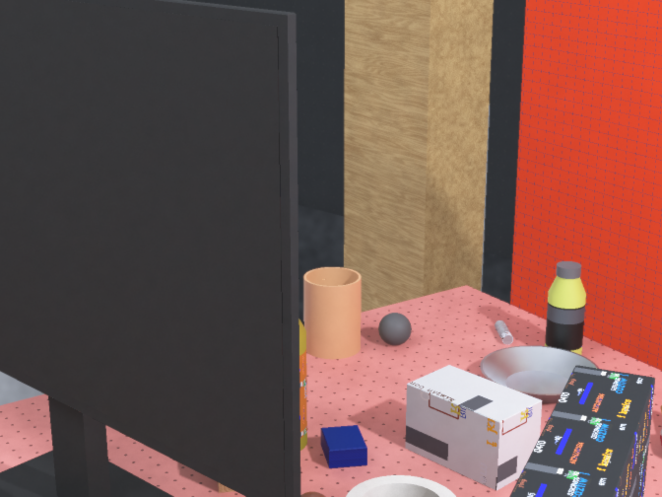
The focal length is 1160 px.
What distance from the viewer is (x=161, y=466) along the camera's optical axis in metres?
1.211

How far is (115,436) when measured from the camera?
127.4 cm

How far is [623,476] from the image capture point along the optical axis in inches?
26.04

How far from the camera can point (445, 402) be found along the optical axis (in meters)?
1.191

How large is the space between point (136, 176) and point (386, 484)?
1.272ft

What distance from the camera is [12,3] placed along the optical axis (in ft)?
3.175

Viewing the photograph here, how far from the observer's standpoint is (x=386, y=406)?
1.346 meters

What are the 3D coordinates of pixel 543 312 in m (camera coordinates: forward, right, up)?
(1.749, 0.317, -0.095)

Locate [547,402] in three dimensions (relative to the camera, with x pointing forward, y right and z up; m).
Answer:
(1.354, 0.250, -0.178)

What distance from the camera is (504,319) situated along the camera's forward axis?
159.7cm

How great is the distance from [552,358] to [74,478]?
0.622 m

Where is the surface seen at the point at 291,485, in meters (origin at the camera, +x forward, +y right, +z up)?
(0.872, -0.030, -0.178)

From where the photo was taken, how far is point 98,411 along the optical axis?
1.030 meters

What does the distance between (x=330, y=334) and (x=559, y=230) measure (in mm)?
423

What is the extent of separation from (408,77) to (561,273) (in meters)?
1.146

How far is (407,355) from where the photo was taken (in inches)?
58.41
